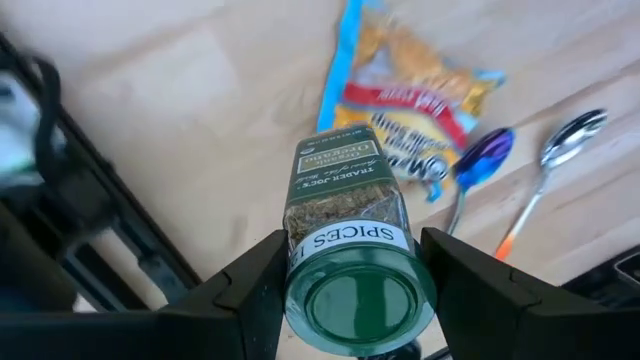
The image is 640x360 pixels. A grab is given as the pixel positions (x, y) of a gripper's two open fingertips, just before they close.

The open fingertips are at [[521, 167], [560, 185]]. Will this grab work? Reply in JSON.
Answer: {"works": false, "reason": "misses"}

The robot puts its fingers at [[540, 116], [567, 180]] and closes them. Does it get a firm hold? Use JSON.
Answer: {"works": false, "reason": "slips"}

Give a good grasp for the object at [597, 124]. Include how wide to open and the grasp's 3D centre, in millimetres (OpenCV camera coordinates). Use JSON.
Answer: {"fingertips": [[555, 114], [581, 155]], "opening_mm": 57, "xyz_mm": [232, -45, 302]}

